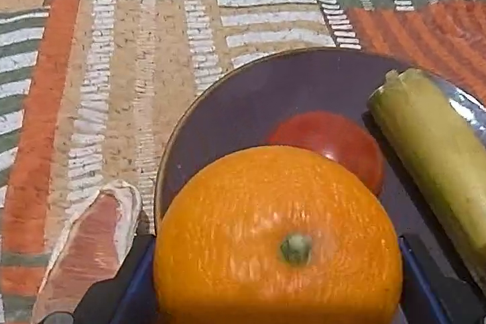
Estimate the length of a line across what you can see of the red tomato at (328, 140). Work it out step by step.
Physical span ≈ 4.1 cm
Endpoints: (284, 120), (384, 166)
Span in pixels = √((384 − 284)² + (166 − 120)²) = 110 px
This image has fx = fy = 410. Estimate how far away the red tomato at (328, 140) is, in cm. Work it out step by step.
Depth = focal length × physical span / span in pixels = 410 × 4.1 / 110 = 15.3 cm
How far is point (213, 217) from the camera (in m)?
0.09
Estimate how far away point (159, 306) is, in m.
0.10
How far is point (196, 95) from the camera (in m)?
0.22
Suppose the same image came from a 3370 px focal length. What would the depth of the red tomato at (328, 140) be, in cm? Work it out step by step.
Depth = focal length × physical span / span in pixels = 3370 × 4.1 / 110 = 125.6 cm
